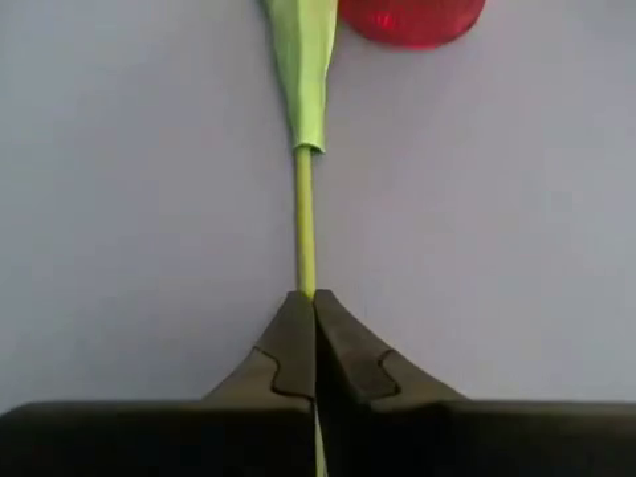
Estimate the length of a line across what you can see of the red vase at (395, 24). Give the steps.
Real span ≈ 4.0 cm
Edge pixels: (350, 24), (473, 24)
Span in the image = 473 - 350 = 123 px
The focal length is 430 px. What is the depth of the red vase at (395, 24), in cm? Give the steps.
Depth = focal length · real span / span in the image = 430 · 4.0 / 123 = 14.0 cm
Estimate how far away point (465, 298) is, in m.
0.107
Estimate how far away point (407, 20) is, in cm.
13.7
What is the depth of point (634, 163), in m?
0.119
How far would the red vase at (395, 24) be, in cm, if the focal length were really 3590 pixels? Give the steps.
Depth = focal length · real span / span in the image = 3590 · 4.0 / 123 = 116.7 cm
